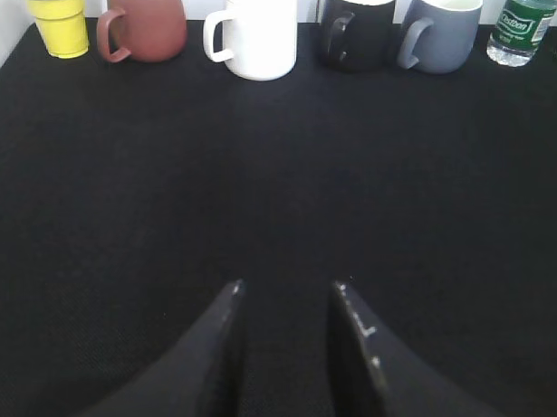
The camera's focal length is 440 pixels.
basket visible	N
the yellow cup distance to camera	504 millimetres
depth reading for the spot at pixel (327, 60)	544 millimetres
distance camera to the spot at pixel (428, 252)	367 millimetres
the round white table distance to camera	no round white table in this image
